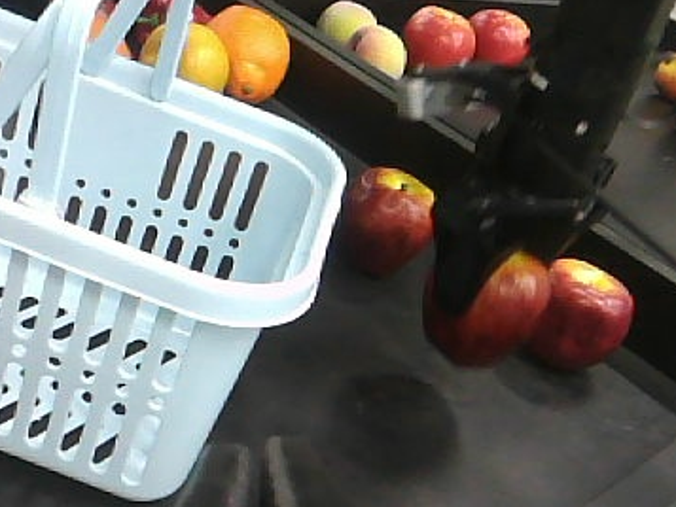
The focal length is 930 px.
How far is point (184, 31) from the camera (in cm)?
51.0
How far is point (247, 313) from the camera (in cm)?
37.0
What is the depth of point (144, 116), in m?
0.538
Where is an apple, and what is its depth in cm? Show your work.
Pixel: (586, 320)
Opposite edges: (568, 369), (598, 270)
Apparent span = √((598 − 568)² + (369 − 270)²) = 103 px
True span ≈ 7.8 cm
Depth = focal length × true span / apparent span = 930 × 7.8 / 103 = 70.4 cm
